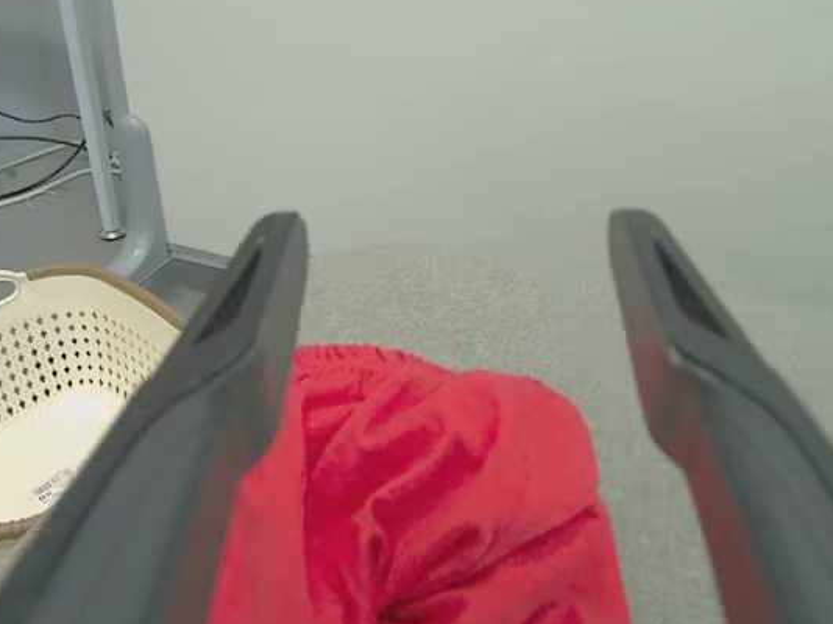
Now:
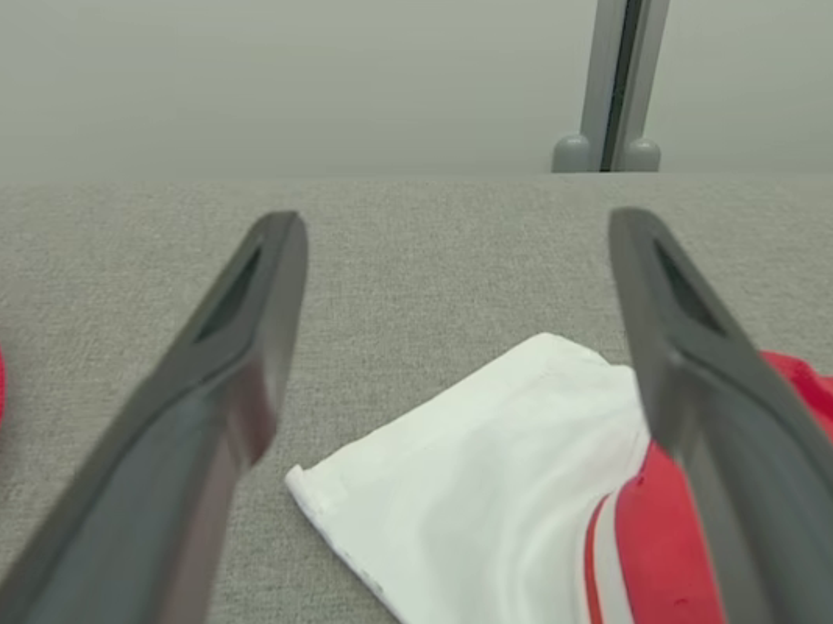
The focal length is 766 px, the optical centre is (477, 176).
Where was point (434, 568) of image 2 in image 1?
out of view
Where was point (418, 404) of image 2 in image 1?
out of view
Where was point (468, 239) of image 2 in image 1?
out of view
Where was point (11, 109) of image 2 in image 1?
[458, 150]
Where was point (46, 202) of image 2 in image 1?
[557, 285]
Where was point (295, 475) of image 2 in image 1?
out of view
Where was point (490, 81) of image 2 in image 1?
out of view
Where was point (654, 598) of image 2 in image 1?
out of view
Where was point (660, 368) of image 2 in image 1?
on the gripper
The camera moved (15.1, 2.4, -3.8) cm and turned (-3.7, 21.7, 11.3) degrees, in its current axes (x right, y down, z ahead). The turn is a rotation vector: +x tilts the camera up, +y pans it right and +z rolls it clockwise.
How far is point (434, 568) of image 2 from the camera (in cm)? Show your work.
Match in image 1: out of view, so can't triangulate
Depth ~ 23.6 cm
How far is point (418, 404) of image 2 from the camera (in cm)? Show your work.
Match in image 1: out of view, so can't triangulate
Depth ~ 30.1 cm
